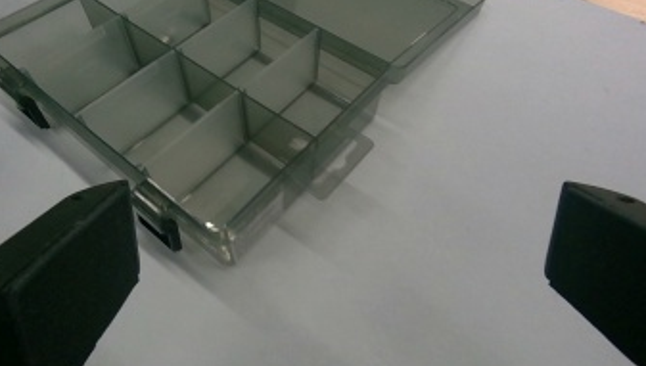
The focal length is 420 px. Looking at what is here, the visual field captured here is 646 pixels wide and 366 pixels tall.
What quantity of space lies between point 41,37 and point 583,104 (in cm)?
34.0

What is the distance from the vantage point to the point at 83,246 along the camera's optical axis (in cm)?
6.8

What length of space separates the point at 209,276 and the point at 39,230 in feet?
0.444

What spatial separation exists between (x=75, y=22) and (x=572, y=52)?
0.335 meters

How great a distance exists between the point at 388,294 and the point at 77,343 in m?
0.149

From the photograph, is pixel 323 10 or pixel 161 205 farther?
pixel 323 10

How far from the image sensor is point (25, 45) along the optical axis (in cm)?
23.7

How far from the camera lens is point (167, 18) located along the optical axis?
0.263m

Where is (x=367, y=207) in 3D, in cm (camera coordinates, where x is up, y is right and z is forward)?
(-1.3, 2.3, 22.1)

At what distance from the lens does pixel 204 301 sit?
19.0 centimetres

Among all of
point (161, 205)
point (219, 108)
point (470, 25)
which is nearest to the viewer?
point (161, 205)

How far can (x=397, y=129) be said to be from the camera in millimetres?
250

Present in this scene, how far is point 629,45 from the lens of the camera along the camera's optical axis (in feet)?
0.991

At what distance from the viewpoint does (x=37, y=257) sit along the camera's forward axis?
0.194 feet

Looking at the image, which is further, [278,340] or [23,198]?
[23,198]

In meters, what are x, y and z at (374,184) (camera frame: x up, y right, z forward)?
(-0.001, 0.028, 0.228)

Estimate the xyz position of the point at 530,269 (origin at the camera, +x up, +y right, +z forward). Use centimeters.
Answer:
(-4.2, 10.0, 20.8)

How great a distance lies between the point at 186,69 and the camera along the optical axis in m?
0.225

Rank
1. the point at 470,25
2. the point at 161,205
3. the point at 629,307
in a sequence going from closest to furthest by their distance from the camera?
1. the point at 629,307
2. the point at 161,205
3. the point at 470,25

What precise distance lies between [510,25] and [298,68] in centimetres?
17.3

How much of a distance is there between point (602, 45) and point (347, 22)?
180 mm

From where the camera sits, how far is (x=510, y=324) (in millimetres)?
193

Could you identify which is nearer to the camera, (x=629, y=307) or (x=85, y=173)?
(x=629, y=307)
